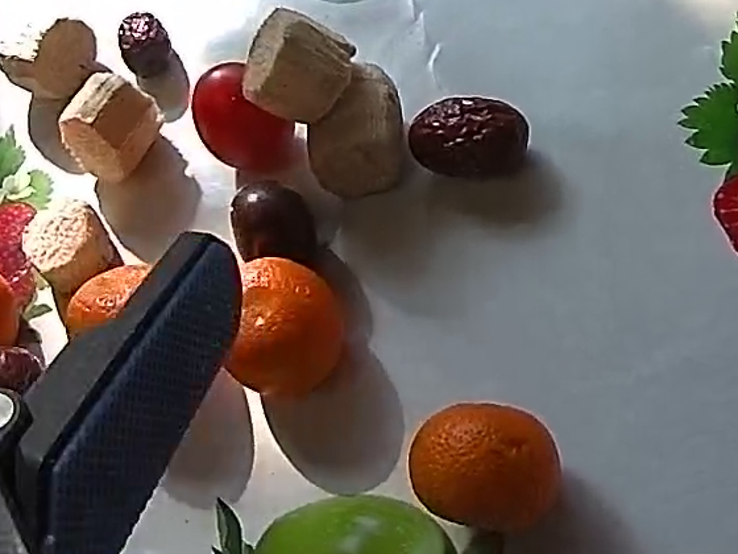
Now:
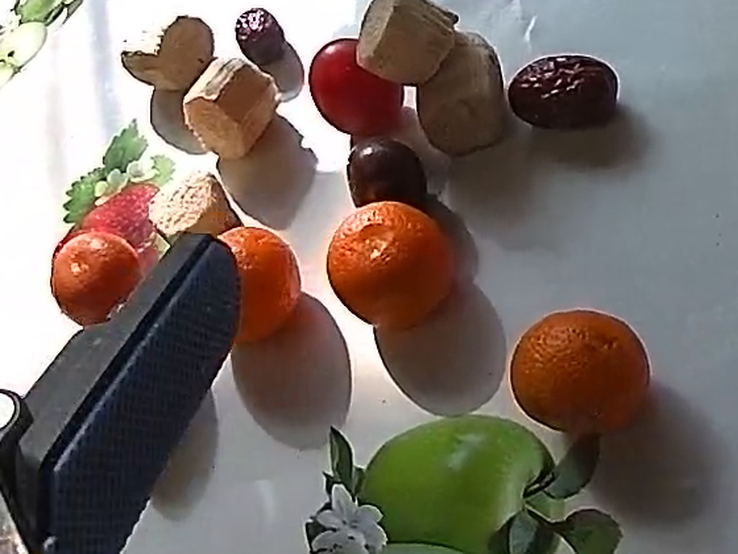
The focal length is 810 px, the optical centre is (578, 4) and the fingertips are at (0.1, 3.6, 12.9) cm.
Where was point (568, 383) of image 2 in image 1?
[471, 487]
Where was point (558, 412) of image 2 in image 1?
[460, 511]
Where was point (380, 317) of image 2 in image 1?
[266, 385]
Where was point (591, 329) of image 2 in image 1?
[497, 429]
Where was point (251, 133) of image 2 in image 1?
[130, 158]
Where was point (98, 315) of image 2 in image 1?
out of view
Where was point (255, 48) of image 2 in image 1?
[138, 58]
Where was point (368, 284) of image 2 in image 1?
[252, 354]
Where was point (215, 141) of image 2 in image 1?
[93, 164]
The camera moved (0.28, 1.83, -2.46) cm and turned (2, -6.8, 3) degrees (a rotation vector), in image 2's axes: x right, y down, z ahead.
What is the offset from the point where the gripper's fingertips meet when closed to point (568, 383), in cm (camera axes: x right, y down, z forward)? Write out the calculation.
Match in image 1: (471, 487)
Lens distortion: too large to triangulate
Depth by eye ≈ 15.7 cm
Right of the camera ≈ -0.2 cm
Down from the camera ≈ 7.9 cm
Offset = (right, down, depth) - fingertips = (-0.2, 7.9, 15.7) - (0.1, 3.6, 12.9) = (-0.3, 4.3, 2.8) cm
Would closing now pinch that exact spot? no
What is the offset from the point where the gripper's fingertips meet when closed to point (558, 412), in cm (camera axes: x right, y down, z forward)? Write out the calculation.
Match in image 1: (460, 511)
Lens distortion: too large to triangulate
Depth by eye ≈ 15.8 cm
Right of the camera ≈ -0.4 cm
Down from the camera ≈ 8.7 cm
Offset = (right, down, depth) - fingertips = (-0.4, 8.7, 15.8) - (0.1, 3.6, 12.9) = (-0.5, 5.1, 2.9) cm
Would closing now pinch that exact spot? no
